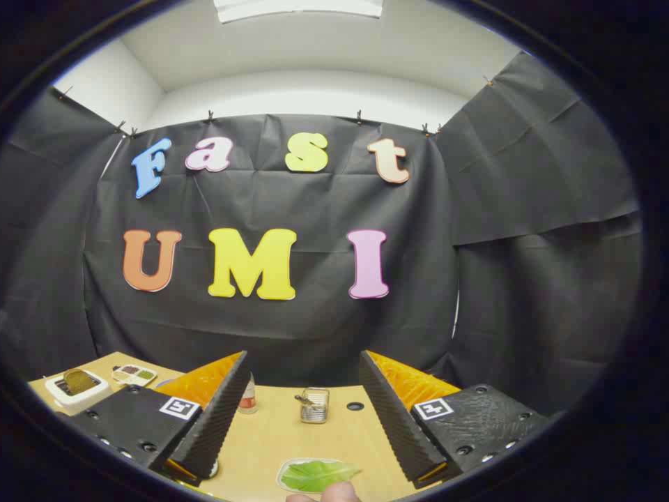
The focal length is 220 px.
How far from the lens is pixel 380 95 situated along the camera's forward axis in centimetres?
107.9

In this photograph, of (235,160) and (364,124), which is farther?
(364,124)

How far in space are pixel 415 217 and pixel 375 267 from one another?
0.320m

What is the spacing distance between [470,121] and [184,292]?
1.602 metres

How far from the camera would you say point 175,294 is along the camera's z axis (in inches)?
29.85

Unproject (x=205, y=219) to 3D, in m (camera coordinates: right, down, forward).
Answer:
(-0.543, -0.160, 0.837)

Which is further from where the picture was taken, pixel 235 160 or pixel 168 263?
pixel 235 160

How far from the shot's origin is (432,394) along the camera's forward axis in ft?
0.263

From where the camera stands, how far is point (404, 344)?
87.4cm

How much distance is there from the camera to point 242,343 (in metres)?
0.781

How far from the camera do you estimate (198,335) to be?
0.748m

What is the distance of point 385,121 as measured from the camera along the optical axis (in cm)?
104.0

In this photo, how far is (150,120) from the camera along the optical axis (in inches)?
32.00

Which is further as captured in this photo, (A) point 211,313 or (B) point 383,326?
(B) point 383,326

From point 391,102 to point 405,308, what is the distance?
1360mm

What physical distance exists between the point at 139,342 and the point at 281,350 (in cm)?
70.3

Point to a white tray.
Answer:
[283,479]

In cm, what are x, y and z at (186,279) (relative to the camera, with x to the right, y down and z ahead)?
(-61.6, 13.8, 78.6)
